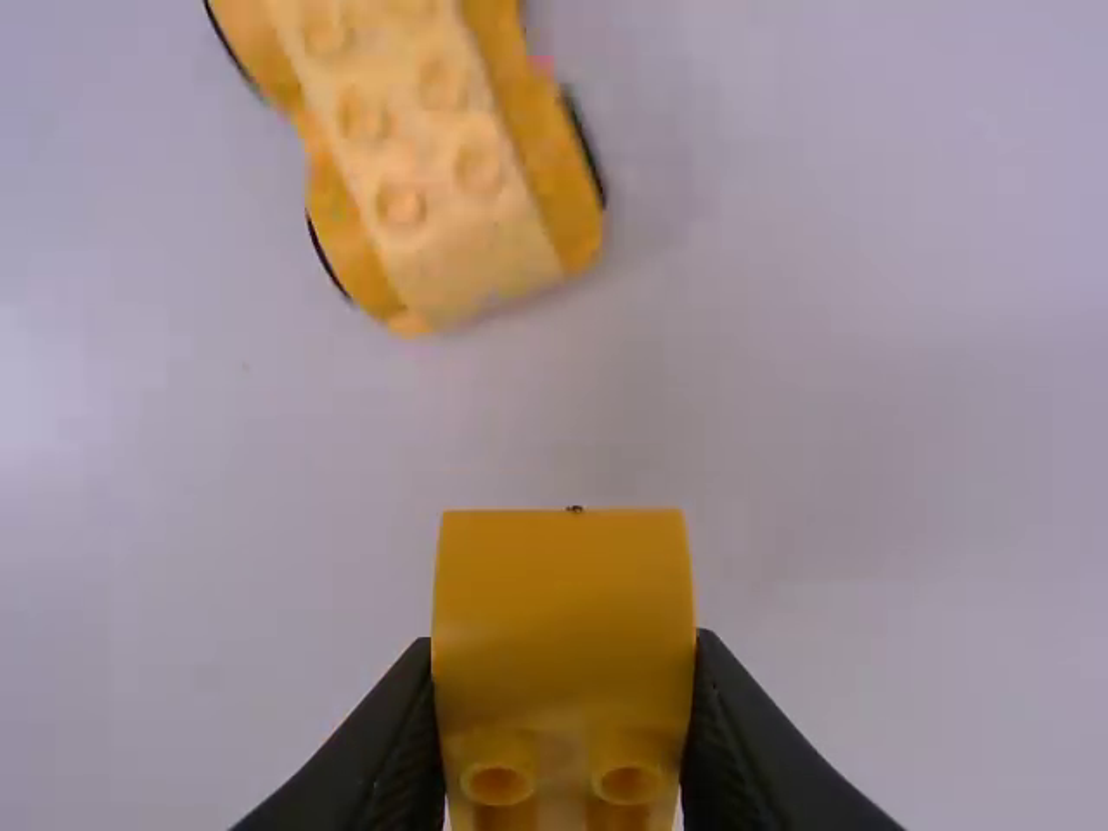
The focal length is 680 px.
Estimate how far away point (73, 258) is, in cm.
16.8
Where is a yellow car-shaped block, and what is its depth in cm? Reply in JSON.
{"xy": [456, 194], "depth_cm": 12.5}
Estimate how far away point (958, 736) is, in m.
0.189
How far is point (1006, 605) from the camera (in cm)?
18.1
